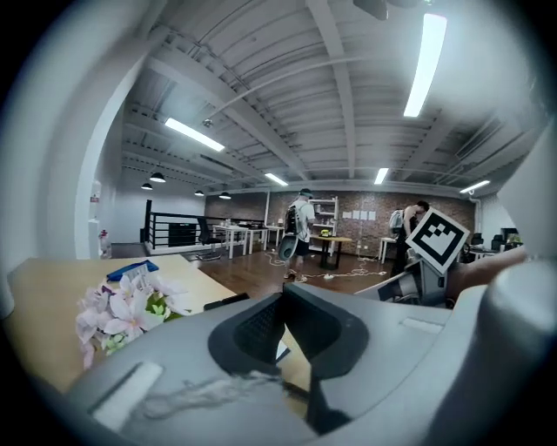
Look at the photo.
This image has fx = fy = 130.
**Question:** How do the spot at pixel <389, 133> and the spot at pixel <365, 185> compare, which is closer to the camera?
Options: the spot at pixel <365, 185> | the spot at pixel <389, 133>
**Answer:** the spot at pixel <389, 133>

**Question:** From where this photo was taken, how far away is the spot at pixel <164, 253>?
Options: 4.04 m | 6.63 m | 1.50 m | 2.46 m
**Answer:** 2.46 m

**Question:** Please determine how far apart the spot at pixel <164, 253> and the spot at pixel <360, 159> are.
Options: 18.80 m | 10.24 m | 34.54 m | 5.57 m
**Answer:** 5.57 m

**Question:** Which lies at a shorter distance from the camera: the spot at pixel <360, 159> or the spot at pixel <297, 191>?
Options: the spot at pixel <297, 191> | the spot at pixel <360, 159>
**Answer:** the spot at pixel <360, 159>

